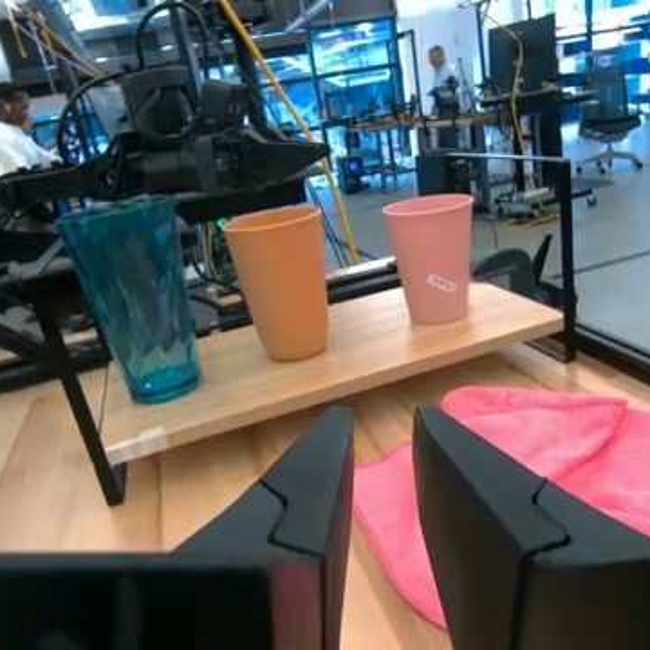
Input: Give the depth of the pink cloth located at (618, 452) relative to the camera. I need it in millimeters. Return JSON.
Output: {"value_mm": 380}
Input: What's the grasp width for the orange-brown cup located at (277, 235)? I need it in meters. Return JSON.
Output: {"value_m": 0.069}
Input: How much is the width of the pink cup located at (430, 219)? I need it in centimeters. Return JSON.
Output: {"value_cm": 6.4}
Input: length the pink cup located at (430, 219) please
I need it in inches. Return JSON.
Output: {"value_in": 4.9}
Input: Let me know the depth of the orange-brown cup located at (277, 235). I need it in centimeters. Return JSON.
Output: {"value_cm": 46.9}
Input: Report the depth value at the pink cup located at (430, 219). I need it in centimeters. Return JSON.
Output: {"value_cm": 50.9}
